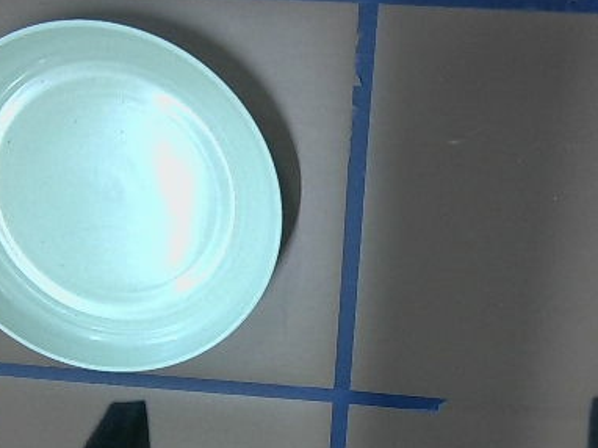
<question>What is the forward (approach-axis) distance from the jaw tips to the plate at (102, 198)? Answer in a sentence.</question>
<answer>Moving straight along its axis, the tool tip reaches the level of the plate at (102, 198) after 258 mm.</answer>
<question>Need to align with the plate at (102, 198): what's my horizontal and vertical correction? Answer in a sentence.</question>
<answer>Aligning the claw with the plate at (102, 198) in the tool frame takes 137 mm to the left and 9 mm up.</answer>
